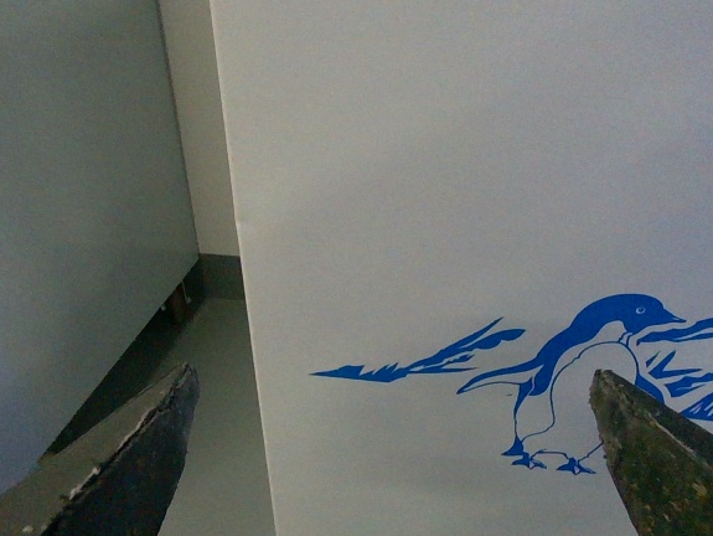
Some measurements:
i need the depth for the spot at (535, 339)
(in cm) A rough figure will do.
25
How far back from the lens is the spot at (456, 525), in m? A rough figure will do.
0.33
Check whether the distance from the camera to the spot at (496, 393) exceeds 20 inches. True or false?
False.
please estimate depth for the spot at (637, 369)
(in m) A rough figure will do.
0.25
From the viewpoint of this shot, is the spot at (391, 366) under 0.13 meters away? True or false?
False.
